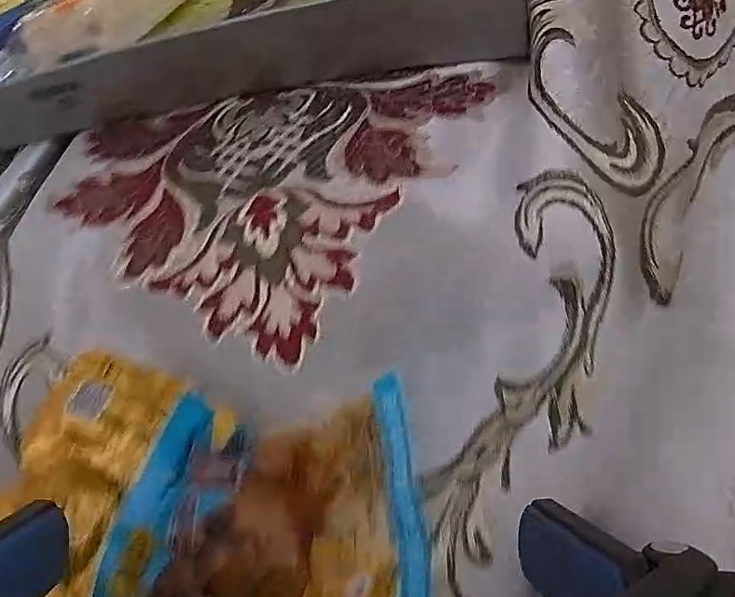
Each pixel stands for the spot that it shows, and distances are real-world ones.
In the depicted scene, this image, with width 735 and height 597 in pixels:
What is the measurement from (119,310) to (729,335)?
190mm

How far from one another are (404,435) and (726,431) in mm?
88

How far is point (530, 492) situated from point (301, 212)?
11.1cm

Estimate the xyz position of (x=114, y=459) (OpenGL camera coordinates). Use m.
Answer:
(-0.077, -0.049, -0.200)

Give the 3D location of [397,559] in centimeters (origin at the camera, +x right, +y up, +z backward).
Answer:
(0.9, -6.8, -17.5)

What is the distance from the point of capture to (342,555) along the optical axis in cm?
17.9

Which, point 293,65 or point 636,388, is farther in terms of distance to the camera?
point 293,65

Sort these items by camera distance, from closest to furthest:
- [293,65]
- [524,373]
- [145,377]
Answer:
[524,373], [145,377], [293,65]

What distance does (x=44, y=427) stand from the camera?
0.209 metres

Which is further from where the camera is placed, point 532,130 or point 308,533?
point 532,130

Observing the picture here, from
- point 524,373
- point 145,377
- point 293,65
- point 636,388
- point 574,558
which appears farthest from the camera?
point 293,65

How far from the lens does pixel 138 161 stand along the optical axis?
256mm

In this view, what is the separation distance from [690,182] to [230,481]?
162 millimetres

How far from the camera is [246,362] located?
21.7 centimetres

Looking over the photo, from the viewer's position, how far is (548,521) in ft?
0.384

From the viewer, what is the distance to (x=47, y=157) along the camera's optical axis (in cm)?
28.2

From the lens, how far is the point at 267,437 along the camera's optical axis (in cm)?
20.3

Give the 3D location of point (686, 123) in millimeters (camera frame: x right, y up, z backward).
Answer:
(107, 59, -211)

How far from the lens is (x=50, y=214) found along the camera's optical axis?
25.0 cm

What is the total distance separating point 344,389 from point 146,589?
0.082 metres

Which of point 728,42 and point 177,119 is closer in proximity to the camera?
point 728,42

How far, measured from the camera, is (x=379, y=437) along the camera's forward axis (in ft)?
0.642

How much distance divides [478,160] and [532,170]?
19 mm
